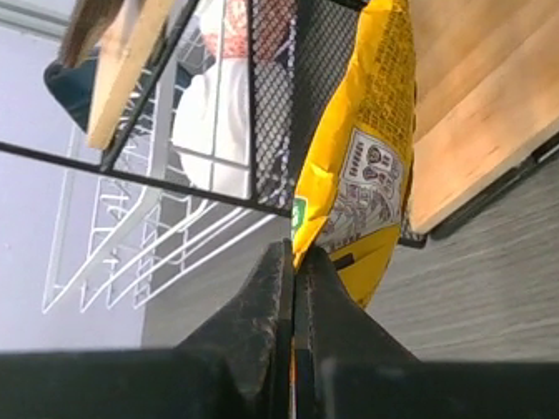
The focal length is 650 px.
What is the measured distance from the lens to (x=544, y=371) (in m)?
0.034

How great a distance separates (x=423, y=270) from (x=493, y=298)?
50 millimetres

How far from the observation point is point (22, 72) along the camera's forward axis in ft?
2.742

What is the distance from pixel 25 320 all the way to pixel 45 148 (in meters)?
0.211

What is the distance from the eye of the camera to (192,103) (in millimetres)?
466

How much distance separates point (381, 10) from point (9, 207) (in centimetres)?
71.0

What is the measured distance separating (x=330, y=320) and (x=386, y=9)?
10.5cm

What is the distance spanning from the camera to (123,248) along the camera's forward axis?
0.811 m

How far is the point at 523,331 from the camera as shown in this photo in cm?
25.3

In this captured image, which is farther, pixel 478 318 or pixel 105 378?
pixel 478 318

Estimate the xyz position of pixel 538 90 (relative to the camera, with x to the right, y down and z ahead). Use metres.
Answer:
(0.101, -0.046, 0.247)

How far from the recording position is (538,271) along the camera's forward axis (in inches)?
9.89

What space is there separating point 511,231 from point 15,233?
657mm

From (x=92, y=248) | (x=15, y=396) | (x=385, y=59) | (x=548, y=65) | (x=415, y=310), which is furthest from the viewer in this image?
(x=92, y=248)

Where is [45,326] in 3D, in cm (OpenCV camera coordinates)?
(-27.0, 13.6, 77.2)

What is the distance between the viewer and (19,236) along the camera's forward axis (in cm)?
78.4

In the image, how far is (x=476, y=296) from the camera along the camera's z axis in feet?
0.918

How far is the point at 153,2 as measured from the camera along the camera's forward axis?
187 millimetres

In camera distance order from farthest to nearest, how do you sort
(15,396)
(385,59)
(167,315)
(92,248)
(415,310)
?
(92,248)
(167,315)
(415,310)
(385,59)
(15,396)

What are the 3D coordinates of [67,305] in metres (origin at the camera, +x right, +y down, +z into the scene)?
(-0.250, 0.113, 0.787)

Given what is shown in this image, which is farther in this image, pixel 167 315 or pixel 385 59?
pixel 167 315

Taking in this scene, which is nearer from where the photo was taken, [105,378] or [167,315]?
[105,378]

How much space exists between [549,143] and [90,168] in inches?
6.97
